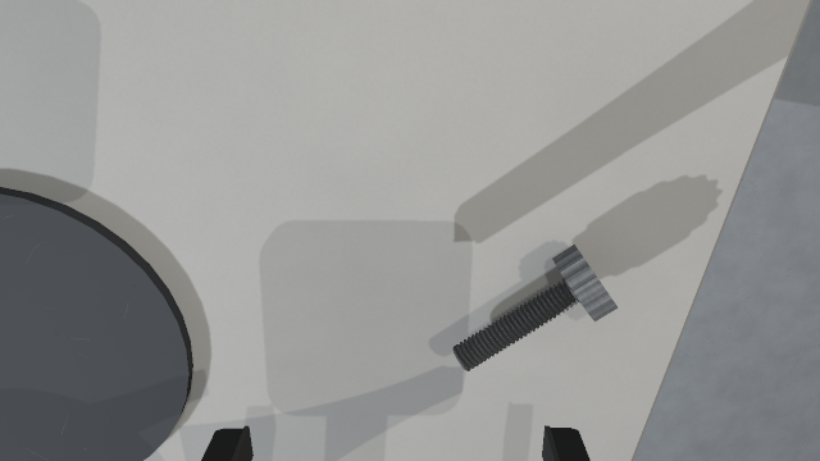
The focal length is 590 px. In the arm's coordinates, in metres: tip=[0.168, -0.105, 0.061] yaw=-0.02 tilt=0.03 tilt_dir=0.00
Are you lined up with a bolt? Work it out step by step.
Bolt: at (540, 310)
Where the gripper would land: (396, 349)
Offset right in the picture ≈ 0.038 m
Offset up in the picture ≈ 0.020 m
Picture right, in the arm's axes = (cos(yaw), sin(yaw)) = (cos(-0.02), sin(-0.02)) = (1.000, -0.020)
Picture up, in the arm's axes = (-sin(yaw), cos(yaw)) = (0.020, 1.000)
Move = offset right × picture right + offset up × picture up = 0.038 × (1.000, -0.020) + 0.020 × (0.020, 1.000) = (0.038, 0.019) m
Goal = tip + move = (0.168, -0.105) + (0.038, 0.019) = (0.206, -0.086) m
Length of the move = √(0.038² + 0.019²) = 0.042 m
Lined up (within 0.02 m)? 0.042 ≥ 0.02, so no
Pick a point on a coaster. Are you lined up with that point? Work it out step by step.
Coaster: at (83, 339)
Where the gripper would land: (396, 349)
Offset right in the picture ≈ -0.085 m
Offset up in the picture ≈ 0.008 m
Picture right, in the arm's axes = (cos(yaw), sin(yaw)) = (cos(-0.02), sin(-0.02)) = (1.000, -0.020)
Picture up, in the arm's axes = (-sin(yaw), cos(yaw)) = (0.020, 1.000)
Move = offset right × picture right + offset up × picture up = -0.085 × (1.000, -0.020) + 0.008 × (0.020, 1.000) = (-0.085, 0.010) m
Goal = tip + move = (0.168, -0.105) + (-0.085, 0.010) = (0.083, -0.095) m
Length of the move = √((-0.085)² + 0.010²) = 0.086 m
Lined up (within 0.02 m)? 0.086 ≥ 0.02, so no
